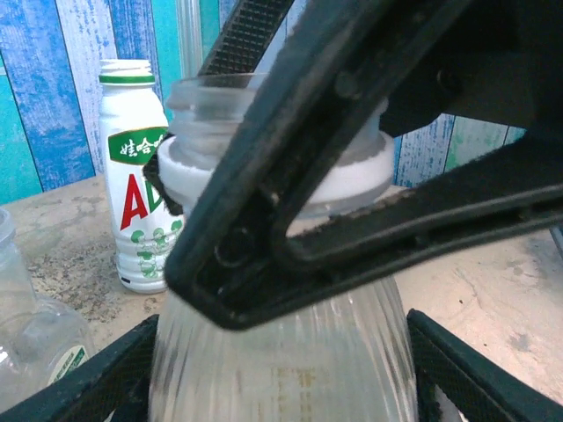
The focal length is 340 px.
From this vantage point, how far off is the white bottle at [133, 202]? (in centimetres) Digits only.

27.9

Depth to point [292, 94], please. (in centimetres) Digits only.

3.6

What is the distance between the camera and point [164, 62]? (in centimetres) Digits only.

72.7

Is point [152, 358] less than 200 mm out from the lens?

Yes

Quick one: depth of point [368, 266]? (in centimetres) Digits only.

5.2

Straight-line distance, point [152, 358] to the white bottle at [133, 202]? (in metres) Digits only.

0.222

